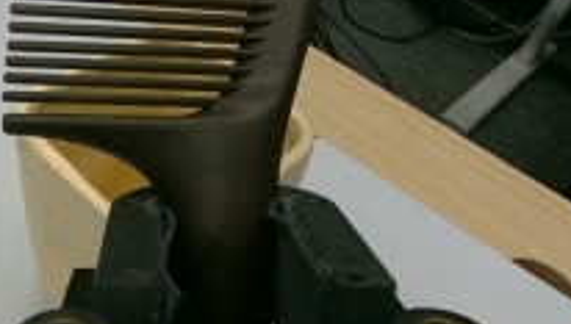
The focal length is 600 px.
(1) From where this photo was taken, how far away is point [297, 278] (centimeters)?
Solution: Roughly 8.5 cm from the viewpoint.
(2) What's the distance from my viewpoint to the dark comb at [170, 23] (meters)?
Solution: Around 0.096 m.
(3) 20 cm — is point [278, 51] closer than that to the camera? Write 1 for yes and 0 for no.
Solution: 1
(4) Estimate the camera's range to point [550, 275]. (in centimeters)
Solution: Roughly 36.7 cm.
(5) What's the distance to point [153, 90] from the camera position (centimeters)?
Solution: 9.6 cm, roughly.
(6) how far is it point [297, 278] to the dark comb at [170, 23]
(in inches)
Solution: approx 1.8 in
